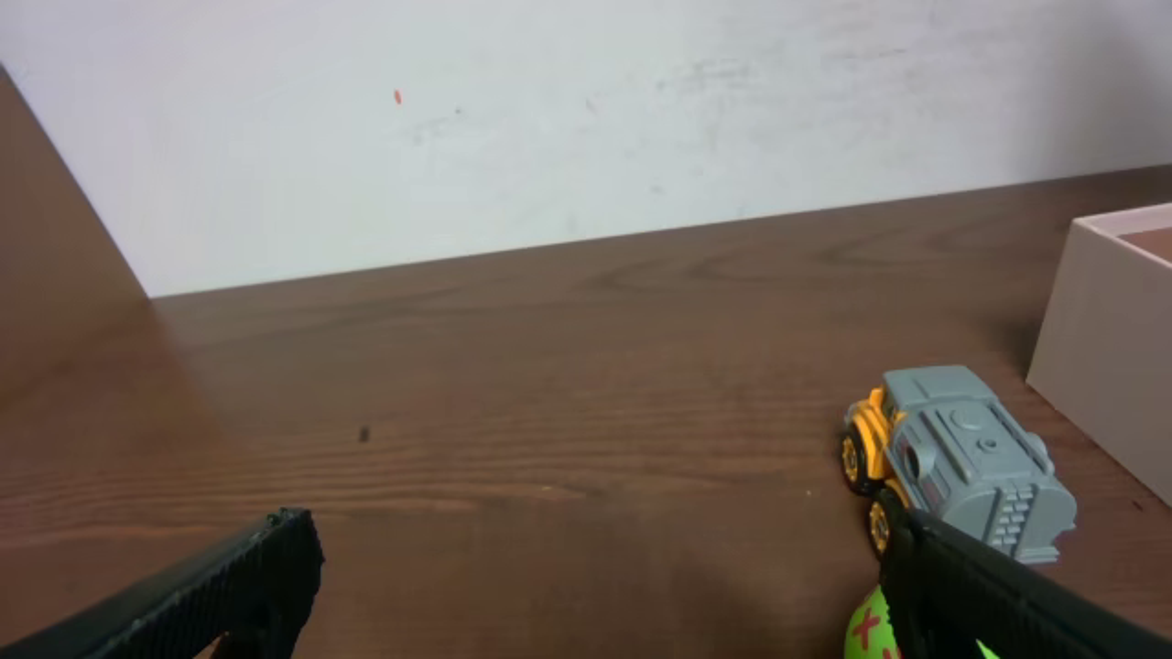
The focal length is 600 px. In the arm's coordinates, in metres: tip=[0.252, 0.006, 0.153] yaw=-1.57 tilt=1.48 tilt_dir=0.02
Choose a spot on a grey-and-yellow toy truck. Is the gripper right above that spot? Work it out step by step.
Grey-and-yellow toy truck: at (938, 447)
Going straight down, the gripper lands: below the image
Gap right in the image ≈ 0.123 m
Gap up in the image ≈ 0.110 m
Image right, in the arm's axes = (cos(yaw), sin(yaw)) = (cos(-1.57), sin(-1.57)) = (0.001, -1.000)
Image up, in the arm's axes = (-sin(yaw), cos(yaw)) = (1.000, 0.001)
Move = gap right × image right + gap up × image up = 0.123 × (0.001, -1.000) + 0.110 × (1.000, 0.001) = (0.110, -0.123) m
Target = tip + move = (0.252, 0.006) + (0.110, -0.123) = (0.362, -0.117) m
Distance to move = √(0.110² + (-0.123)²) = 0.165 m
Lined up (within 0.02 m)? 0.165 ≥ 0.02, so no
